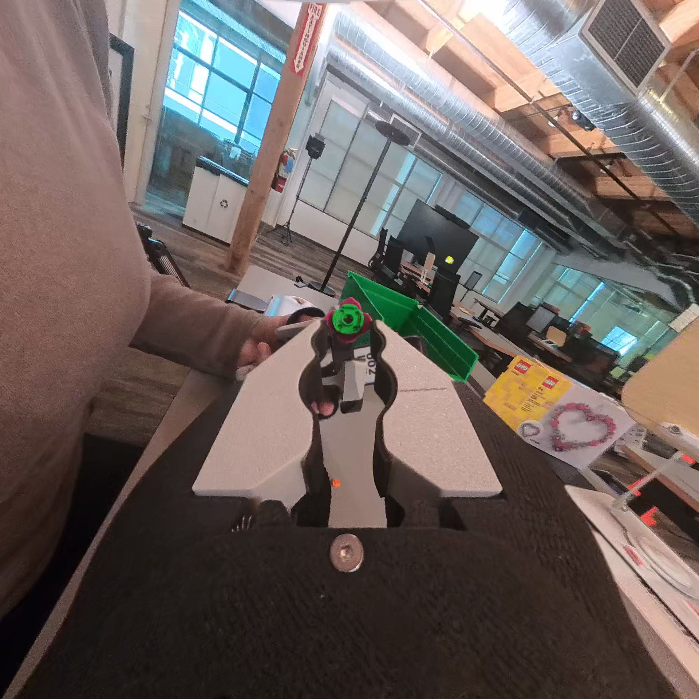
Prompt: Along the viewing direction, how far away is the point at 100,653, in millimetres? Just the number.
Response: 40

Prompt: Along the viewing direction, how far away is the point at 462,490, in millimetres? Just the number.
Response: 64

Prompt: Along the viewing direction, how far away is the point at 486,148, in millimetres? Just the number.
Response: 4881

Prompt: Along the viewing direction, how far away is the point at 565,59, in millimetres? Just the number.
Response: 2076

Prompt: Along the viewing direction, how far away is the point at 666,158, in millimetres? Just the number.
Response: 2564

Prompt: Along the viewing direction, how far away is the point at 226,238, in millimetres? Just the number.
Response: 3661

